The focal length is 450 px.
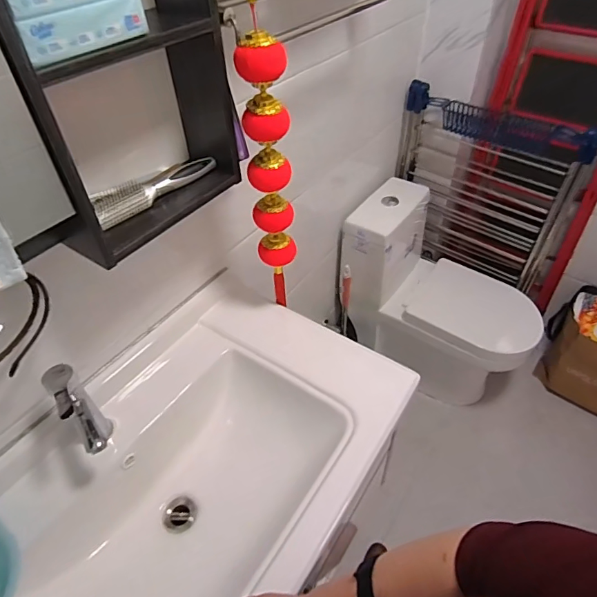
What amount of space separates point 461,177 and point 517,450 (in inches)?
38.47

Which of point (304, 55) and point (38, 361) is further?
point (304, 55)

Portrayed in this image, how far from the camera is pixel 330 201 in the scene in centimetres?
141.3

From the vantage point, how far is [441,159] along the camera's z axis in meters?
1.48

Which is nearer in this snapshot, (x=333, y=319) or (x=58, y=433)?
(x=58, y=433)

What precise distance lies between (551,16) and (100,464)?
180.5cm

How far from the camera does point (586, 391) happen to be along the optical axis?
4.955 ft

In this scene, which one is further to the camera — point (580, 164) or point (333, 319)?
point (333, 319)

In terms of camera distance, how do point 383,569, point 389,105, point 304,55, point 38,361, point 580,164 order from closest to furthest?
point 383,569 → point 38,361 → point 304,55 → point 580,164 → point 389,105

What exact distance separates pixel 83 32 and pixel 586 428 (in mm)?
1780

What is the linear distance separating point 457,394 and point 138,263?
1214 millimetres

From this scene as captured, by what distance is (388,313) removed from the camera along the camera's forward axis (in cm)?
144.1

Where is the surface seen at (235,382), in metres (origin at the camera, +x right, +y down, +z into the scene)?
(-0.120, 0.161, 0.882)

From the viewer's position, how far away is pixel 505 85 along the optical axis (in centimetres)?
134.2

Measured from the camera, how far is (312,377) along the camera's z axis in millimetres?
848

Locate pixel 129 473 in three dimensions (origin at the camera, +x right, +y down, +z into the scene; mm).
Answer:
(-276, 287, 766)

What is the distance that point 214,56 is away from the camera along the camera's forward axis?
58.9 centimetres

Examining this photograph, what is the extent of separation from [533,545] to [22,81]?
0.60 m

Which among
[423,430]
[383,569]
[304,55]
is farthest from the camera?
[423,430]

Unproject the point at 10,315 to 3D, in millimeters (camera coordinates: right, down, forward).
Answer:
(-420, 23, 681)

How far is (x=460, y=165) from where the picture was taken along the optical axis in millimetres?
1454

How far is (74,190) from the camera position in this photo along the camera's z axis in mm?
507

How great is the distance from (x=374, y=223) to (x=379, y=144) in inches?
11.87
